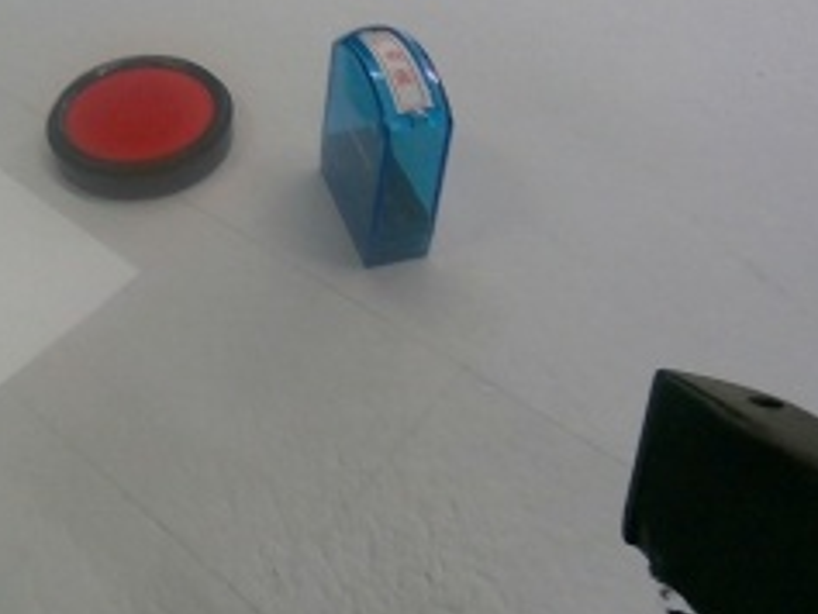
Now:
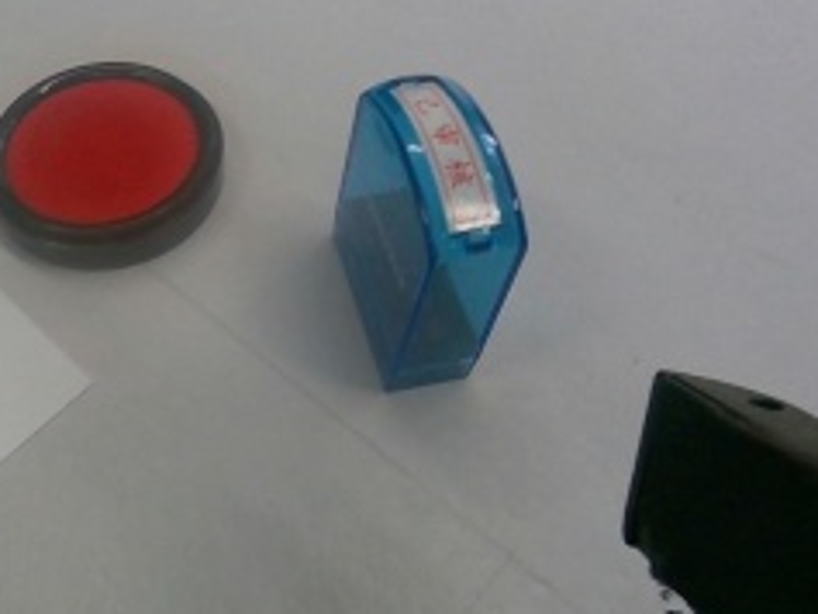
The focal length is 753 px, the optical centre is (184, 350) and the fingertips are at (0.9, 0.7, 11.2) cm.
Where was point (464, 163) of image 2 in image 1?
[406, 71]
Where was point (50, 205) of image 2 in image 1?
[100, 149]
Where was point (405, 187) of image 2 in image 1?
[372, 113]
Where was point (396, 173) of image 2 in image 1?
[365, 98]
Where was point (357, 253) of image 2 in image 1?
[338, 171]
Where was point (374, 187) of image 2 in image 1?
[350, 123]
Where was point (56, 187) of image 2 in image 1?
[105, 138]
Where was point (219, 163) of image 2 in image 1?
[230, 120]
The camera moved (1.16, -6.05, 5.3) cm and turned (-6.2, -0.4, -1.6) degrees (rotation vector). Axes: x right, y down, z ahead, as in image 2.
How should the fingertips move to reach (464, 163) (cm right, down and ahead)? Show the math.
Same point in image 1: (406, 71)
Lens distortion: small
With the camera's turn undone = (406, 71) rotated by (6.2, 0.4, 1.6) degrees = (432, -20)
Parallax in y = -20 − 163 = -183 px
Pixels from centre = -20 − 350 = -370 px
Depth = (focal length × move down − pixels from centre × move ahead) / parallax = (753 × (-6.05) − (-370) × 5.3) / (-183) = (-4555.65 − (-1961)) / (-183) = -2594.65 / (-183) = 14.2 cm
Right of the camera = (x − centre x) × depth / focal length = (464 − 184) × 14.2 / 753 = 5.3 cm
Down from the camera = (y − centre y) × depth / focal length = (163 − 350) × 14.2 / 753 = -3.5 cm
Offset = (right, down, depth) − fingertips = (5.3, -3.5, 14.2) − (0.9, 0.7, 11.2) = (4.4, -4.2, 3.0) cm
If I closed now, would that point be between the fingertips? no
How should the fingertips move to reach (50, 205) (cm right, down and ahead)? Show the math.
Same point in image 1: (100, 149)
Lens distortion: small
With the camera's turn undone = (100, 149) rotated by (6.2, 0.4, 1.6) degrees = (109, 57)
Parallax in y = 57 − 205 = -148 px
Pixels from centre = 57 − 350 = -293 px
Depth = (focal length × move down − pixels from centre × move ahead) / parallax = (753 × (-6.05) − (-293) × 5.3) / (-148) = (-4555.65 − (-1552.9)) / (-148) = -3002.75 / (-148) = 20.3 cm
Right of the camera = (x − centre x) × depth / focal length = (50 − 184) × 20.3 / 753 = -3.6 cm
Down from the camera = (y − centre y) × depth / focal length = (205 − 350) × 20.3 / 753 = -3.9 cm
Offset = (right, down, depth) − fingertips = (-3.6, -3.9, 20.3) − (0.9, 0.7, 11.2) = (-4.5, -4.6, 9.1) cm
If I closed now, would that point be between the fingertips? no
